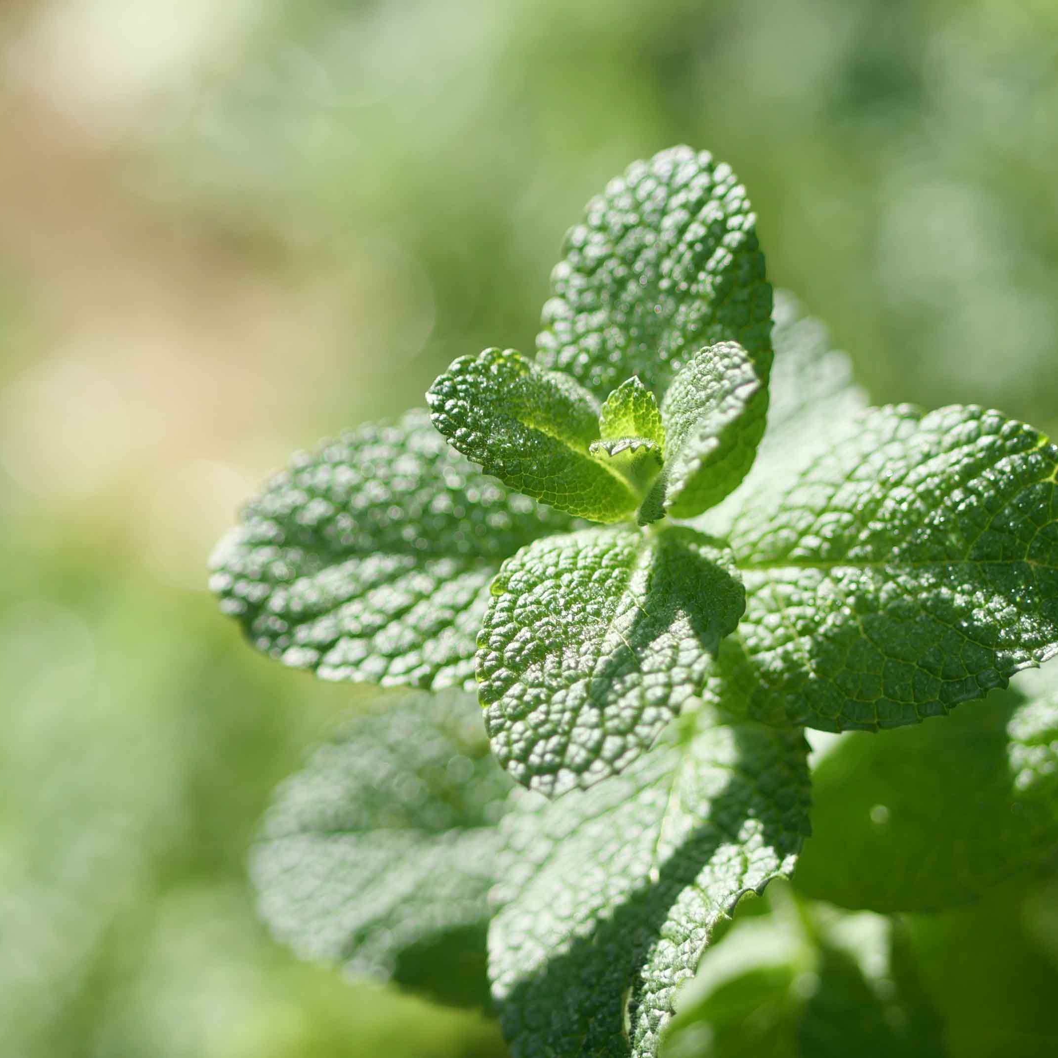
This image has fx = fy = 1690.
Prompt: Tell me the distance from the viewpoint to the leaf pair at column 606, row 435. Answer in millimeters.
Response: 123 mm.

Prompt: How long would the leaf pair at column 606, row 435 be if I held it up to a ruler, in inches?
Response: 1 in.

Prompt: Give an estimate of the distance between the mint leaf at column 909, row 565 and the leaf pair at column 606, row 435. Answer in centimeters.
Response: 2 cm.

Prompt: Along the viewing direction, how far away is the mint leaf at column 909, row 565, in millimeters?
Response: 115 mm.

